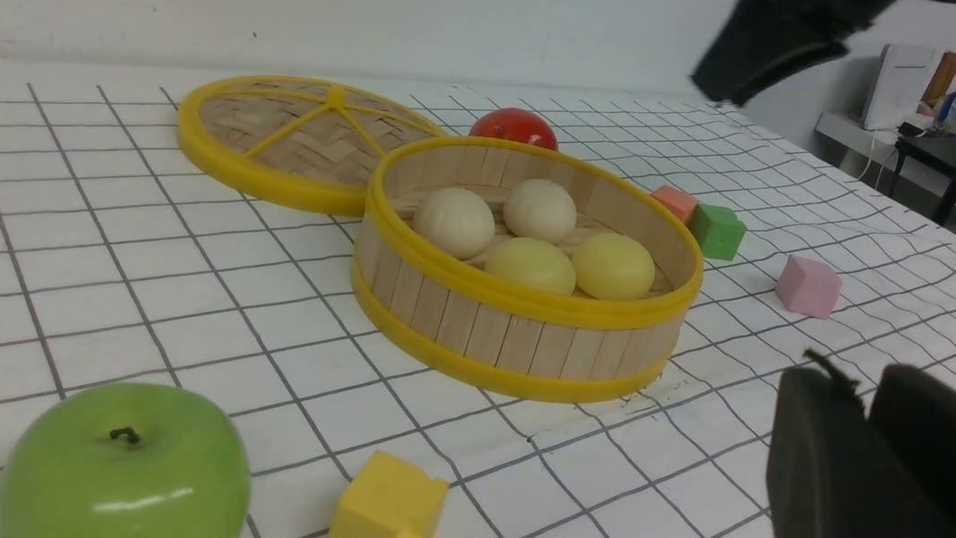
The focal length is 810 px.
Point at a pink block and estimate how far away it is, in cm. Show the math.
Location: (807, 283)
Edge pixels: (778, 279), (839, 294)
Apparent size = √((839 − 778)² + (294 − 279)²) = 63 px
Physical size ≈ 4.7 cm
Distance from the camera = focal length × physical size / apparent size = 810 × 4.7 / 63 = 60.4 cm
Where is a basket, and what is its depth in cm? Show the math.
Location: (534, 344)
Edge pixels: (362, 225), (683, 317)
Apparent size = √((683 − 362)² + (317 − 225)²) = 334 px
Physical size ≈ 19.5 cm
Distance from the camera = focal length × physical size / apparent size = 810 × 19.5 / 334 = 47.3 cm
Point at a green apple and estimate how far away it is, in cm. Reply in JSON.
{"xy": [128, 459], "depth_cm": 25.7}
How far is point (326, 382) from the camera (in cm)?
41.5
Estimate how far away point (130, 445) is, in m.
0.262
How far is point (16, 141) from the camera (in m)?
0.528
